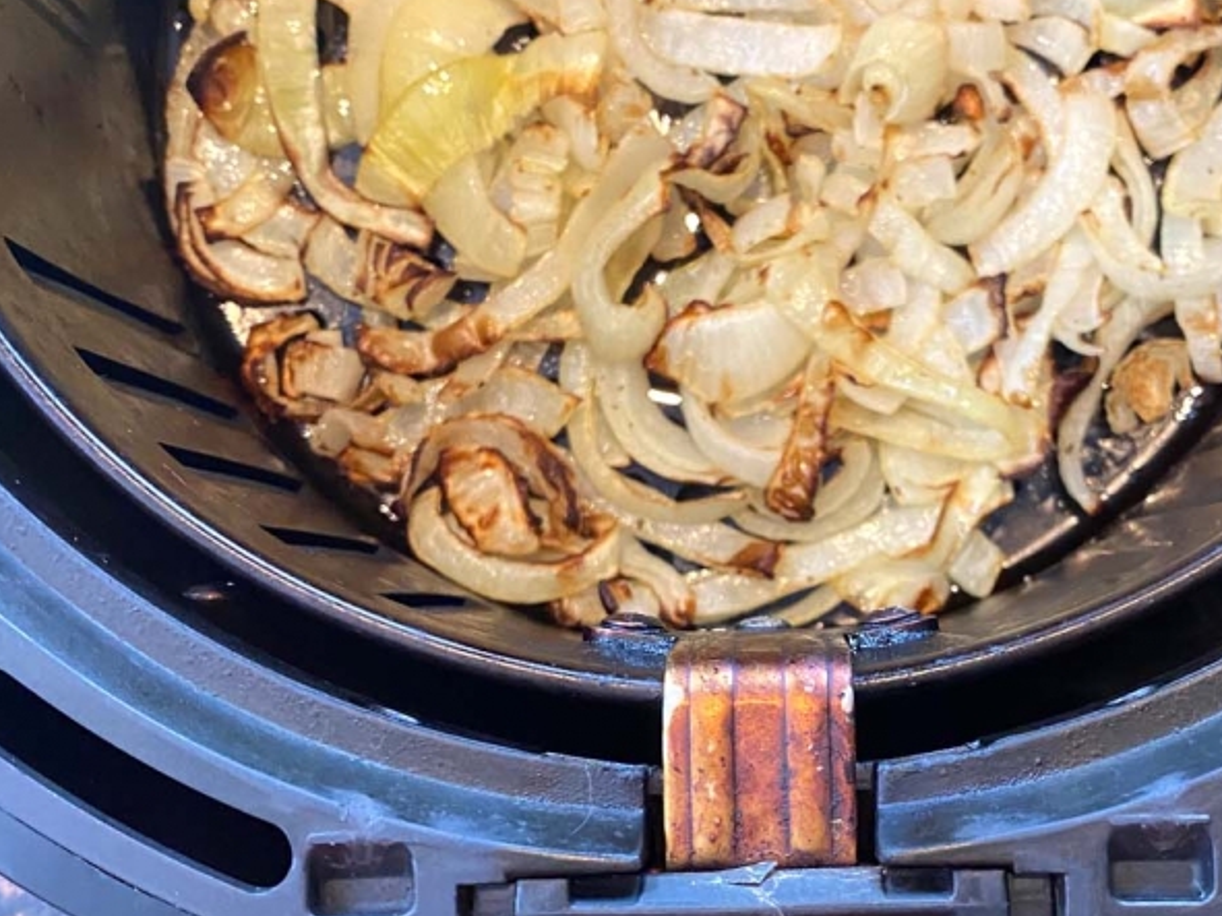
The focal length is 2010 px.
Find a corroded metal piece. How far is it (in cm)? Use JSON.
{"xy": [757, 749], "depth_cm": 26.7}
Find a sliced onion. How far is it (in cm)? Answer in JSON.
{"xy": [304, 69], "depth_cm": 39.5}
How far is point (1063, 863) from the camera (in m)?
0.254
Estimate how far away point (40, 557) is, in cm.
26.6
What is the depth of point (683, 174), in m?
0.379
